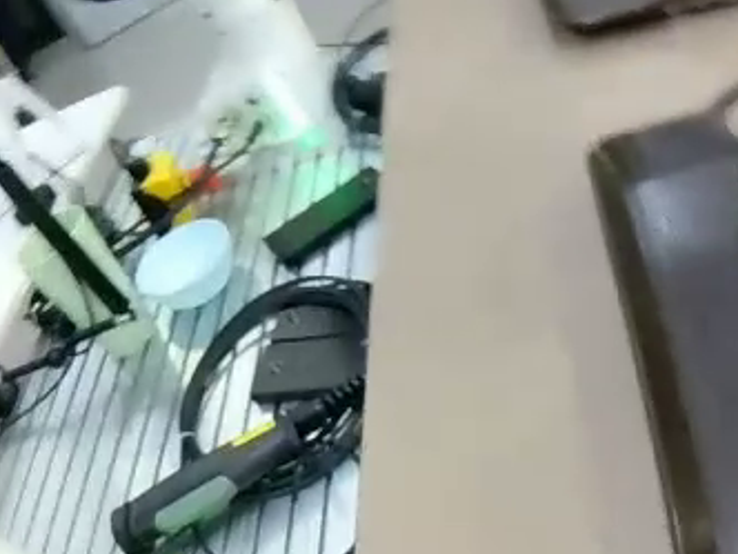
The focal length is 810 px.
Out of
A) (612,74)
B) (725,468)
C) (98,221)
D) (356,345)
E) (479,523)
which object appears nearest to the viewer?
(725,468)

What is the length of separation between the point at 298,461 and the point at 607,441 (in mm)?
309

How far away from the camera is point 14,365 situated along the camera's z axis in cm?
88.4

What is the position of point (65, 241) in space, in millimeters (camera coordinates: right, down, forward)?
(-280, -37, 711)

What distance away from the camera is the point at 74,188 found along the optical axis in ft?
3.560

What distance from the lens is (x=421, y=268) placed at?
543mm

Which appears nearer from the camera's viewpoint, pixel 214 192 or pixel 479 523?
pixel 479 523

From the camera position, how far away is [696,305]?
0.424m

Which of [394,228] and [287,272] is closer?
[394,228]

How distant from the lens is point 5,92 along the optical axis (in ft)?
3.644

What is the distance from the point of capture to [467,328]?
486mm

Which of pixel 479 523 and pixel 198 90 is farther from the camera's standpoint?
pixel 198 90

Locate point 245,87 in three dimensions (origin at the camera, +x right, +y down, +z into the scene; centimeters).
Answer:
(-15.6, -24.0, 99.7)

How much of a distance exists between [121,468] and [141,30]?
4.075 metres

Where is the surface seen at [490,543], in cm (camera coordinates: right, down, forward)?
(5.9, 13.1, 37.7)

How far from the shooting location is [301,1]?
140.43 inches

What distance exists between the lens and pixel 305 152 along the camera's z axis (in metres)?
0.999

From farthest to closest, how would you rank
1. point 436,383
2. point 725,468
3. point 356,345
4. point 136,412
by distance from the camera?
point 136,412 > point 356,345 > point 436,383 > point 725,468

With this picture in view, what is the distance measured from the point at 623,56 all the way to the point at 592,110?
0.255 feet

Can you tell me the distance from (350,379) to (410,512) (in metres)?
0.275

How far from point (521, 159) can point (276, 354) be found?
11.68 inches

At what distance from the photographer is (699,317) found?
41.7 centimetres

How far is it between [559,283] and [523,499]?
149 millimetres
